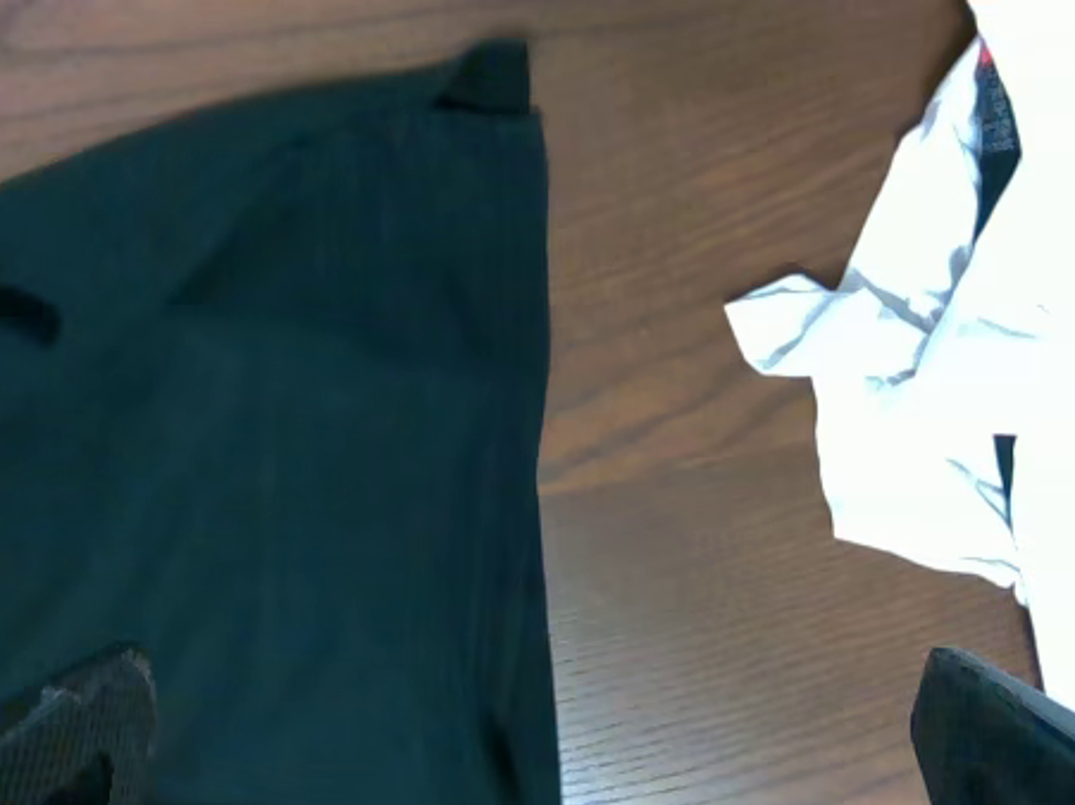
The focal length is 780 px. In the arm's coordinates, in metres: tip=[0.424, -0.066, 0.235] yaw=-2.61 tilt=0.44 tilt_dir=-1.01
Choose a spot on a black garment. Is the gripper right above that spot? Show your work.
Black garment: at (165, 439)
Where the gripper would land: (541, 513)
Error right in the image ≈ -0.168 m
Error up in the image ≈ 0.032 m
Image right, in the arm's axes = (cos(yaw), sin(yaw)) = (cos(-2.61), sin(-2.61)) = (-0.862, -0.507)
Image up, in the arm's axes = (-sin(yaw), cos(yaw)) = (0.507, -0.862)
Move = error right · image right + error up · image up = -0.168 · (-0.862, -0.507) + 0.032 · (0.507, -0.862) = (0.161, 0.058) m
Target = tip + move = (0.424, -0.066) + (0.161, 0.058) = (0.585, -0.008) m
Length of the move = √(0.161² + 0.058²) = 0.171 m
Lined up (within 0.02 m)? 0.171 ≥ 0.02, so no
